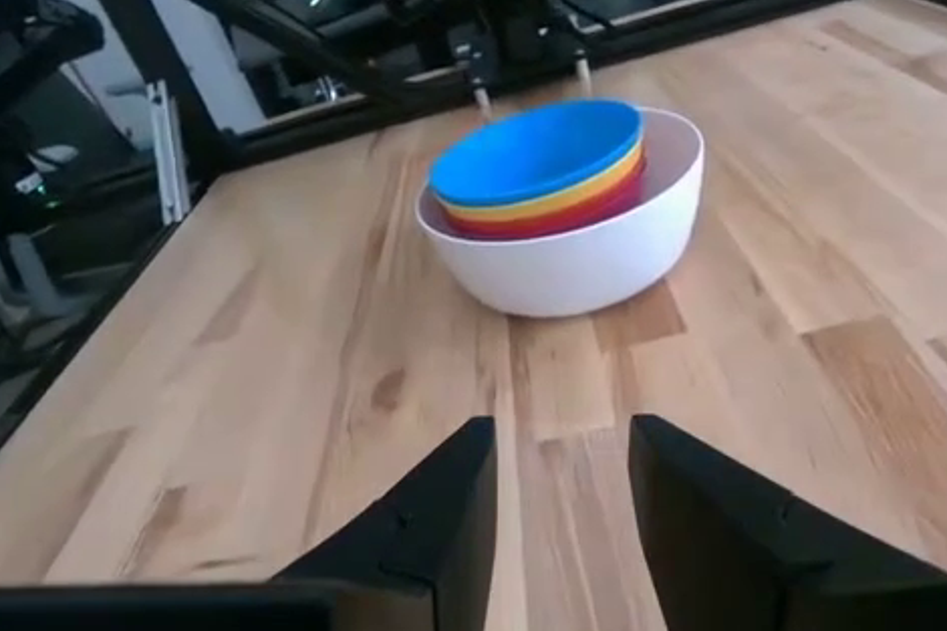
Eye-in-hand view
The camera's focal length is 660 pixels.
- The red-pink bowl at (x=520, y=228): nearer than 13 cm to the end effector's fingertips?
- no
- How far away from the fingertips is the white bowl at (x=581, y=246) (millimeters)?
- That's about 204 mm.
